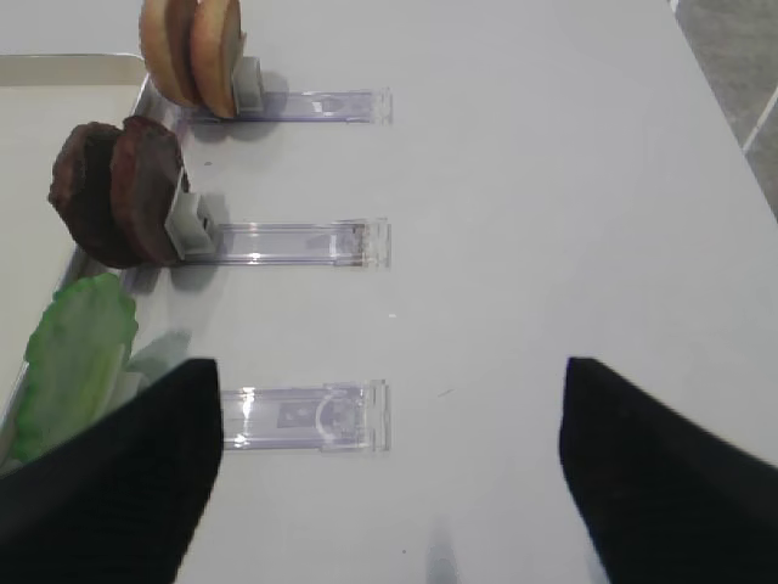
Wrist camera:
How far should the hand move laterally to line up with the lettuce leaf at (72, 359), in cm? I'd say 14.4cm left.
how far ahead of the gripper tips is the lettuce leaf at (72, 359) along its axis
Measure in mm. 135mm or so.
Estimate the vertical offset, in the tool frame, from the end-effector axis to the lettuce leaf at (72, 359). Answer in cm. You'd move 6.8cm down.
